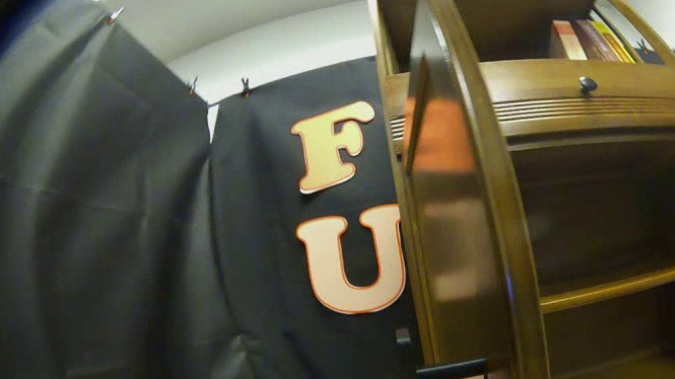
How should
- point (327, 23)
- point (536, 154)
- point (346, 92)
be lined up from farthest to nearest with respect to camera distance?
1. point (327, 23)
2. point (346, 92)
3. point (536, 154)

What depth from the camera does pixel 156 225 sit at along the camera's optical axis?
78.1 centimetres

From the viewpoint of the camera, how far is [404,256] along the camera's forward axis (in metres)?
0.78

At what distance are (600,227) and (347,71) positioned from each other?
3.261 feet

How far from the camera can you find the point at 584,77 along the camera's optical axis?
1.096 ft

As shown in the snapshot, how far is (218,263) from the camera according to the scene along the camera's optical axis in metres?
0.90

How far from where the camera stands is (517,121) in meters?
0.36

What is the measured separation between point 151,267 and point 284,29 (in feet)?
5.01

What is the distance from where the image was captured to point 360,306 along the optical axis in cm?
79.7

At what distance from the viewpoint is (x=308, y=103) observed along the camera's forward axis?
1.12 meters

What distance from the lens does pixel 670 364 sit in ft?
1.01

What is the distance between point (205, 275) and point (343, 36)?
1239mm

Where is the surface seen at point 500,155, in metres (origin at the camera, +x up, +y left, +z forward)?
(0.017, -0.060, 0.111)

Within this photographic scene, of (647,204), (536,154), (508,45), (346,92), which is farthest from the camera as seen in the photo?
(346,92)

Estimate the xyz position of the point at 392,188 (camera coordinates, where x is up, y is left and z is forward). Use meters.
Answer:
(0.002, -0.144, 0.857)

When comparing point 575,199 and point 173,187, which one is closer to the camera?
point 575,199

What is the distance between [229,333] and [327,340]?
0.927 feet

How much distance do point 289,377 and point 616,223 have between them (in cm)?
99.4

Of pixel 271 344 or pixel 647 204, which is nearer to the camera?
pixel 647 204

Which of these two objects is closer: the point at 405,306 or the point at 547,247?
the point at 547,247

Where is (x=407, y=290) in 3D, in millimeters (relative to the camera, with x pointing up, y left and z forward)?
(-286, -170, 760)

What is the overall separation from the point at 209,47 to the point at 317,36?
93.2 centimetres

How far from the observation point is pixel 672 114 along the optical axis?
277 mm
